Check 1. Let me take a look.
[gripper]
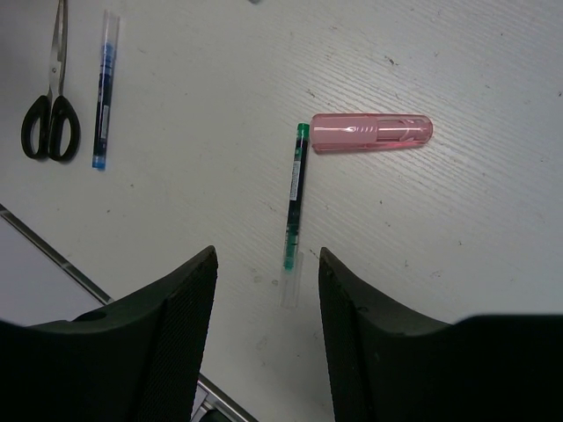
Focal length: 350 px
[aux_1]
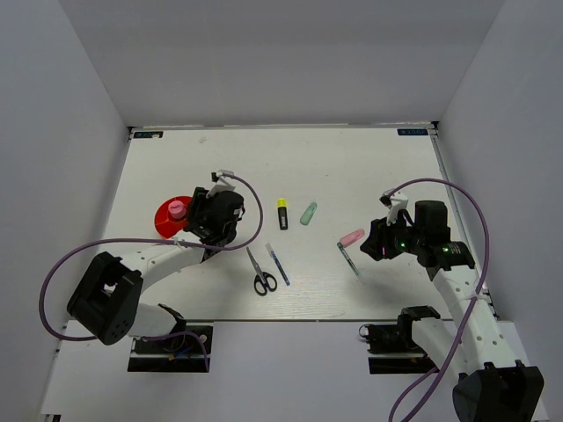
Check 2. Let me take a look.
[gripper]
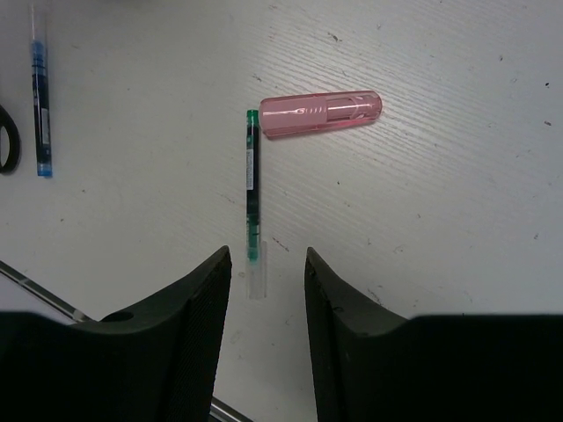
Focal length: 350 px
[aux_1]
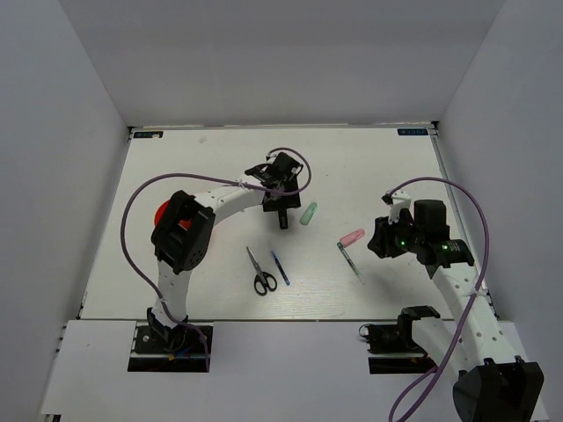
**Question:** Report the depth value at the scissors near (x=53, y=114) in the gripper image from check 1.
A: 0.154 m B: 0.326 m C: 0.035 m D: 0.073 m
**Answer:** B: 0.326 m

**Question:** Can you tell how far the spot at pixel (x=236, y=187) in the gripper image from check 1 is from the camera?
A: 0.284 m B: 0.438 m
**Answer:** A: 0.284 m

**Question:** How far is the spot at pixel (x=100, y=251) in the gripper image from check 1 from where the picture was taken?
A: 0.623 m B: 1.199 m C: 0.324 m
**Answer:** C: 0.324 m

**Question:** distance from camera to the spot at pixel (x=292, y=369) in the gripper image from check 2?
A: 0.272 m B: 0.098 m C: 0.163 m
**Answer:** A: 0.272 m

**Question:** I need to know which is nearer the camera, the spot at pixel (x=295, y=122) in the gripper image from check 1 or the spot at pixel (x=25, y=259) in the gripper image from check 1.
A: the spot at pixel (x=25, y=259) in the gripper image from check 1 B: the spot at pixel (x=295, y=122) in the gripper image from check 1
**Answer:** B: the spot at pixel (x=295, y=122) in the gripper image from check 1

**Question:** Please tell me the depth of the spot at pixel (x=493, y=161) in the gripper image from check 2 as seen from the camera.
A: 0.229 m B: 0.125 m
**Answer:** A: 0.229 m

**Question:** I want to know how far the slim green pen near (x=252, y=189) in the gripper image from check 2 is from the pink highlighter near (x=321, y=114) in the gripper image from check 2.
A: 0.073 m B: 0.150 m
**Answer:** A: 0.073 m

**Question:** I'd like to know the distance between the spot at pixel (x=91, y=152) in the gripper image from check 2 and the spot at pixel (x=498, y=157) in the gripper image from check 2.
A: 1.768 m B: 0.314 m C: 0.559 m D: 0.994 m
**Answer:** B: 0.314 m

